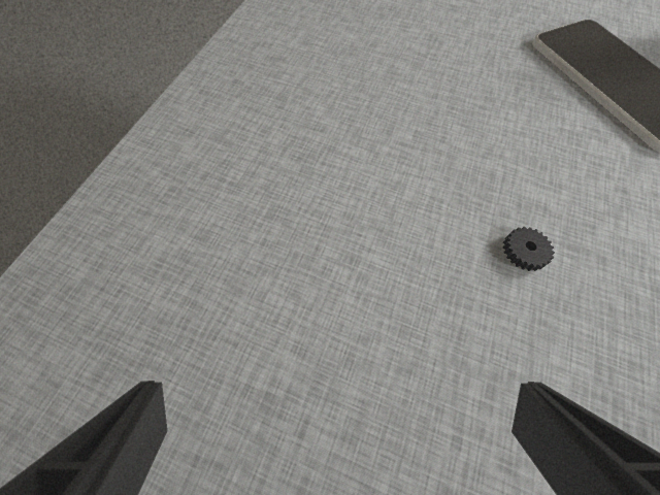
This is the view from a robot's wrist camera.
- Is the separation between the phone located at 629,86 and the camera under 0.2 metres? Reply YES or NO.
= NO
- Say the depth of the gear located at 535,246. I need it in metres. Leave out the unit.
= 0.254
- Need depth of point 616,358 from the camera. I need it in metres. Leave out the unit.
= 0.230
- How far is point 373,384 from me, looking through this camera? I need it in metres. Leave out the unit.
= 0.209
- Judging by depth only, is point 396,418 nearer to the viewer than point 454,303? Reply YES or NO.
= YES
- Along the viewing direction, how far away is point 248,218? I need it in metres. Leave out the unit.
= 0.253
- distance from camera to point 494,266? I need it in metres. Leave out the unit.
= 0.251
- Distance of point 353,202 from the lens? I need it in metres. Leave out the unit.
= 0.266
